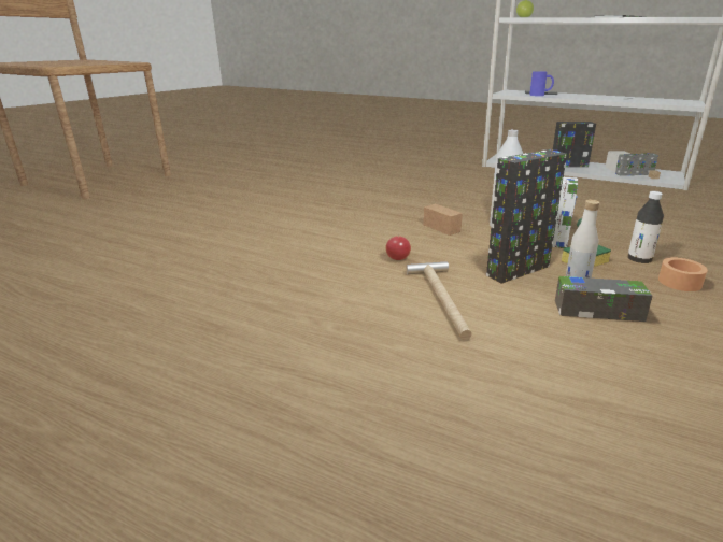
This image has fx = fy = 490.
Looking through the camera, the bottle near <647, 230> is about 4.2 ft away.
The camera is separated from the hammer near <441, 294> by 3.7 ft.
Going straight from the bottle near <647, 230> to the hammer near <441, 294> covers 2.1 ft.
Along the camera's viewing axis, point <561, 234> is 4.6 ft out.
